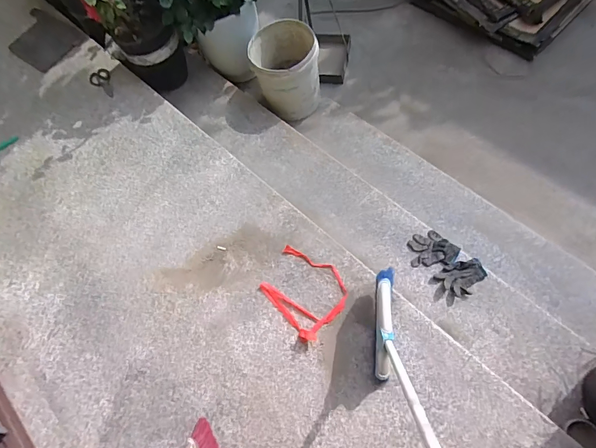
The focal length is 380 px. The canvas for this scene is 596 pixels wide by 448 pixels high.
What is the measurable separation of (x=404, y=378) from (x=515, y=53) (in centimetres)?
204.3

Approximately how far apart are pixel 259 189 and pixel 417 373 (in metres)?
0.853

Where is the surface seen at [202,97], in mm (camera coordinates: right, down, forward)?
(-495, -657, 1960)

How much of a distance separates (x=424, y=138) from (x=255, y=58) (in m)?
0.912

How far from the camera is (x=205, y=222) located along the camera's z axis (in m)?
1.470

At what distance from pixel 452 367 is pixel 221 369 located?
2.384 ft

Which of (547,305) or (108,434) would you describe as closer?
(108,434)

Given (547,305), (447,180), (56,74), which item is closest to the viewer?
(547,305)

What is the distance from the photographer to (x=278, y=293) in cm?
130.0

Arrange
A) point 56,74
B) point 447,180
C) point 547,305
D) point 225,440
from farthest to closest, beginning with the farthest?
point 56,74 > point 447,180 > point 547,305 > point 225,440

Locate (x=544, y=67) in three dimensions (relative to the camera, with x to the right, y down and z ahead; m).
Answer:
(1.304, -0.828, 2.004)

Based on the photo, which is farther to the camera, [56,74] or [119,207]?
[56,74]

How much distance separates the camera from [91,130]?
175.2 centimetres

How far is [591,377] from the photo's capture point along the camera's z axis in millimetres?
1211

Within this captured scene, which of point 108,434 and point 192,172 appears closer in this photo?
point 108,434

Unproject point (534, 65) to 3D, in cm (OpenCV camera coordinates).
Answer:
(127.6, -85.0, 203.5)

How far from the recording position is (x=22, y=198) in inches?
64.90

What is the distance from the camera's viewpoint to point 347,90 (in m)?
2.178

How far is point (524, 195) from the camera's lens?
1.704 m

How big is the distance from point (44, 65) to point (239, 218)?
142.0cm

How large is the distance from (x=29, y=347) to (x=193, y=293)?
631 millimetres

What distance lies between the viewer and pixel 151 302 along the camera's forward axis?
1.365 meters

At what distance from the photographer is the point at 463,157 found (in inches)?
72.07
